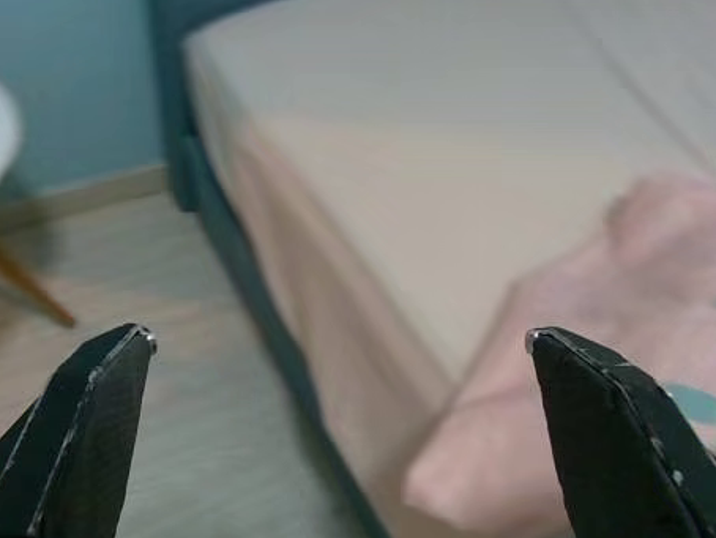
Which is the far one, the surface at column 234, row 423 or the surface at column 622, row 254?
the surface at column 234, row 423
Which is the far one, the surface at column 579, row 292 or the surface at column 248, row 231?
the surface at column 248, row 231
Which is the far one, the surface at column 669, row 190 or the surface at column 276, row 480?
the surface at column 276, row 480
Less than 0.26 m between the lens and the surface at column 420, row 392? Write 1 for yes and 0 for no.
0
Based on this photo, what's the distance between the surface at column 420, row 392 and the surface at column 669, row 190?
0.268 m
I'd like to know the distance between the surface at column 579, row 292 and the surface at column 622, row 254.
0.059 m
